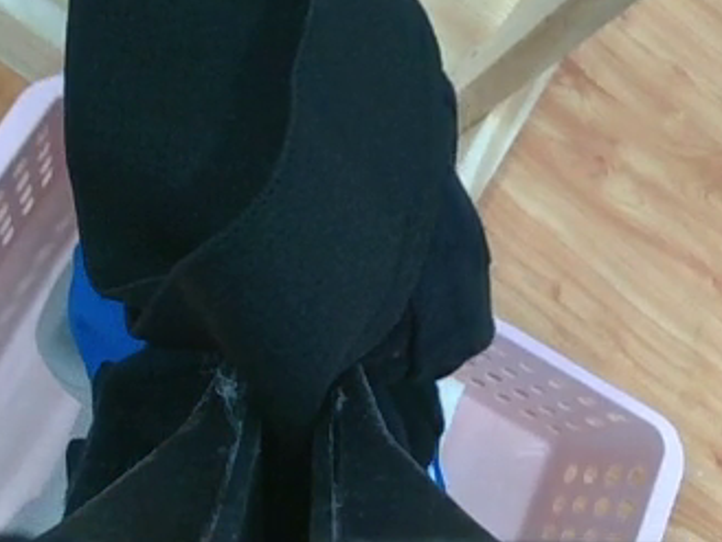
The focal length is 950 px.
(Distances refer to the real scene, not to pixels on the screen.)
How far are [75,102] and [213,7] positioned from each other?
2.3cm

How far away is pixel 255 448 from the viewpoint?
10.3cm

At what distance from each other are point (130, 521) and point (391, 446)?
0.104ft

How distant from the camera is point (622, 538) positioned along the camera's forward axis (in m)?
0.38

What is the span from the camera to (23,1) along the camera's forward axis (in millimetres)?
371

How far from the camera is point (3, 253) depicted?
1.251 ft

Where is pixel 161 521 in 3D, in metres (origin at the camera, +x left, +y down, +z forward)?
(0.017, 0.022, 0.082)

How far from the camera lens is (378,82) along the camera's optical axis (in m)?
0.13

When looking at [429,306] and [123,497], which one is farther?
[429,306]

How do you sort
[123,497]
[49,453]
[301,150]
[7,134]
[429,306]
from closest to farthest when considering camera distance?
[123,497], [301,150], [429,306], [7,134], [49,453]

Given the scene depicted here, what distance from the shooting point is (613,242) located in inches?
19.69

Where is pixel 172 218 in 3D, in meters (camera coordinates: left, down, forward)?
(0.025, -0.007, 0.126)

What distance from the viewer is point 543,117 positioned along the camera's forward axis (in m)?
0.50

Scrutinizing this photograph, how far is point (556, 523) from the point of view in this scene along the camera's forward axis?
429mm

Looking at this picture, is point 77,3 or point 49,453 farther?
point 49,453

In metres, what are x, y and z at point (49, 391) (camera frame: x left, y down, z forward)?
(0.131, 0.050, 0.393)

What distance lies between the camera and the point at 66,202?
42.0 centimetres

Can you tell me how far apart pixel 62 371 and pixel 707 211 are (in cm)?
35.0

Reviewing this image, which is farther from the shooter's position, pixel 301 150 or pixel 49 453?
pixel 49 453

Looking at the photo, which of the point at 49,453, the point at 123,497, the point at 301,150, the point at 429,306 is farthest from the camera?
the point at 49,453

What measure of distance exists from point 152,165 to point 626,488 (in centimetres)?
32.3

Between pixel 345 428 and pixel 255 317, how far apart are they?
17 mm

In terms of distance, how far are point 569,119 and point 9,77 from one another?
284 millimetres
